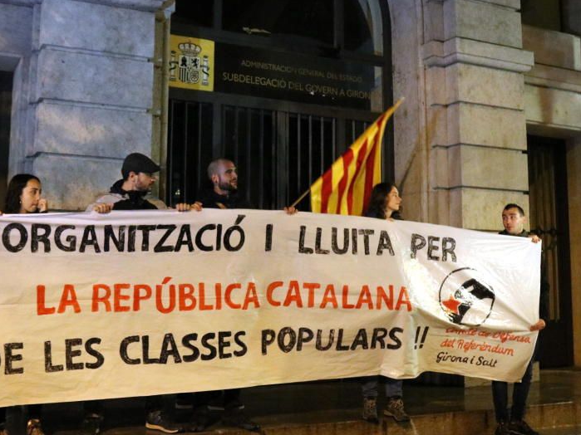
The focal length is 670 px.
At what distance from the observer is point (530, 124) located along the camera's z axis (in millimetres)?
9670

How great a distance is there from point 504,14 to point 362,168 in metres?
3.56

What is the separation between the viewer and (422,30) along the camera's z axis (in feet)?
28.6

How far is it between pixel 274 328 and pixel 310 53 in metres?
4.40

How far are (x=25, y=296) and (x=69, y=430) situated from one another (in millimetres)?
1118

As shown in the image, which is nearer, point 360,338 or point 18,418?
point 18,418

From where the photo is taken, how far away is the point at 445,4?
868 cm

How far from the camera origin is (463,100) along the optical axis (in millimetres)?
8457

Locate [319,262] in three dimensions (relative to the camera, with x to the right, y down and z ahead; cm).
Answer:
(23, 37, 553)

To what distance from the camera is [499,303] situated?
6.11m

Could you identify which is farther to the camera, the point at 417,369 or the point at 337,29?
the point at 337,29

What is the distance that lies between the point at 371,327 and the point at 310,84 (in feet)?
12.7

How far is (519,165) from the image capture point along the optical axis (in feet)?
28.7

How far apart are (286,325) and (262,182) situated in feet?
9.89

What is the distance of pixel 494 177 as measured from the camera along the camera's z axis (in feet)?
28.0

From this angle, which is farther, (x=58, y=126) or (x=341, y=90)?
(x=341, y=90)

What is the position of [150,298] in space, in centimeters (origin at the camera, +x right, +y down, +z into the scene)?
(-103, 59, 486)

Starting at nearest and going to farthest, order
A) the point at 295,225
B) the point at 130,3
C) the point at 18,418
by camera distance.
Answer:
the point at 18,418 < the point at 295,225 < the point at 130,3

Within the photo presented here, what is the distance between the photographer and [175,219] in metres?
5.06

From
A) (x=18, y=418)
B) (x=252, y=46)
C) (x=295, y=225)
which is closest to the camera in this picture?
(x=18, y=418)

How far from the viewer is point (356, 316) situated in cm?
555

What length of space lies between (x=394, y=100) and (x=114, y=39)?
13.1 feet

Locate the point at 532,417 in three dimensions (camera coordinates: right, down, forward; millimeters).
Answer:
(2252, 1867, 6496)
